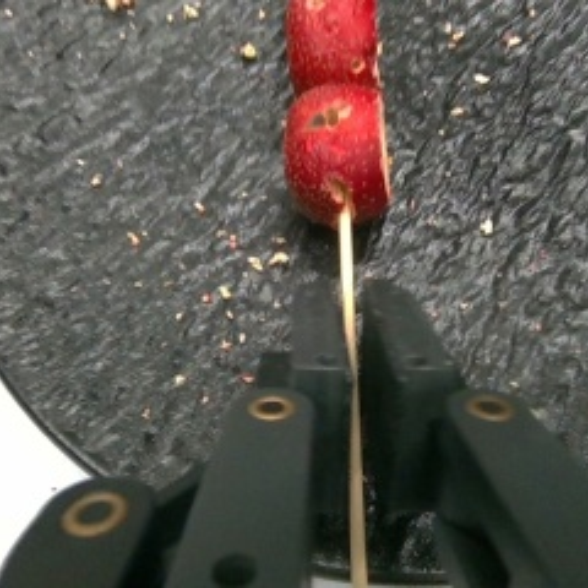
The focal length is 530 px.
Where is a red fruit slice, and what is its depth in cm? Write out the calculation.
Location: (334, 153)
Opposite edges: (336, 86), (336, 226)
Span in the image = 226 - 86 = 140 px
Real span: about 2.7 cm
Distance = focal length * real span / span in the image = 530 * 2.7 / 140 = 10.2 cm
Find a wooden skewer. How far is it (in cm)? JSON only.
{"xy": [356, 508], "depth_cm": 8.2}
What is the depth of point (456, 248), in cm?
12.8
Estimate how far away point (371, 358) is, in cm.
8.8
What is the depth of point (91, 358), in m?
0.107
